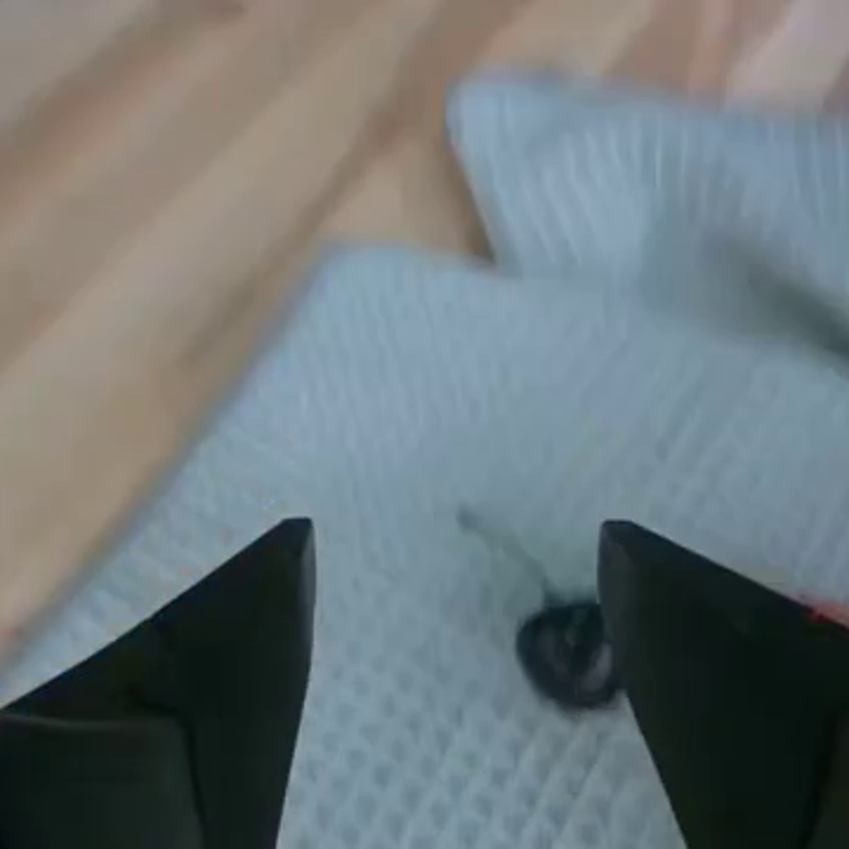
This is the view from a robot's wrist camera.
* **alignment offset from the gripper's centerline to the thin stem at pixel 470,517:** right by 0.6 centimetres / down by 3.6 centimetres
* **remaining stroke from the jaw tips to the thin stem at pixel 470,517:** 7.8 centimetres
